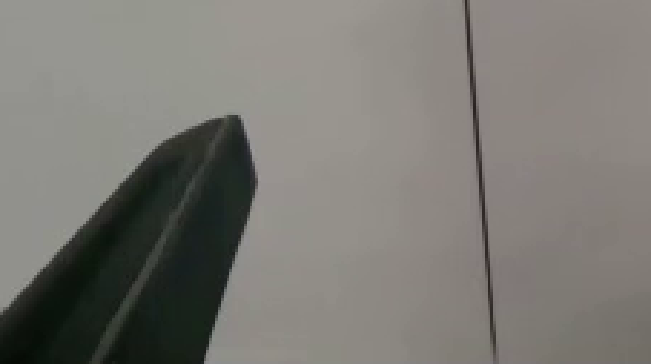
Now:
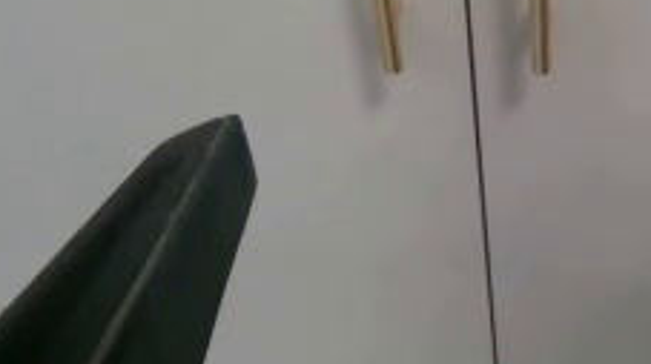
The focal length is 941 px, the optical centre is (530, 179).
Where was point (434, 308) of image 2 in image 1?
[415, 176]
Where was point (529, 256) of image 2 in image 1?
[523, 107]
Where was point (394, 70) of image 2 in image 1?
out of view
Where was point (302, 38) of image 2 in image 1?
out of view
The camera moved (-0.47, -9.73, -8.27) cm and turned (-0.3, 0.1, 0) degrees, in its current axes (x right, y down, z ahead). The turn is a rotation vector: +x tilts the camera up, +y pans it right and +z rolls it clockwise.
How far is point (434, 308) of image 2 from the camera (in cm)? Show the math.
Match in image 1: (415, 176)
Lens distortion: small
Without the rotation = (415, 176) rotated by (0.3, -0.1, 0) degrees = (413, 171)
Shift in y = 171 - 308 = -137 px
Pixels from centre = 171 - 179 = -8 px
Depth = (focal length * move down - pixels from centre * move ahead) / shift = (941 * (-9.73) - (-8) * (-8.27)) / (-137) = (-9155.93 - 66.16) / (-137) = -9222.09 / (-137) = 67.3 cm
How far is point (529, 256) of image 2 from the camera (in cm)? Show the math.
Match in image 1: (523, 107)
Lens distortion: small
Without the rotation = (523, 107) rotated by (0.3, -0.1, 0) degrees = (521, 102)
Shift in y = 102 - 256 = -154 px
Pixels from centre = 102 - 179 = -77 px
Depth = (focal length * move down - pixels from centre * move ahead) / shift = (941 * (-9.73) - (-77) * (-8.27)) / (-154) = (-9155.93 - 636.79) / (-154) = -9792.72 / (-154) = 63.6 cm
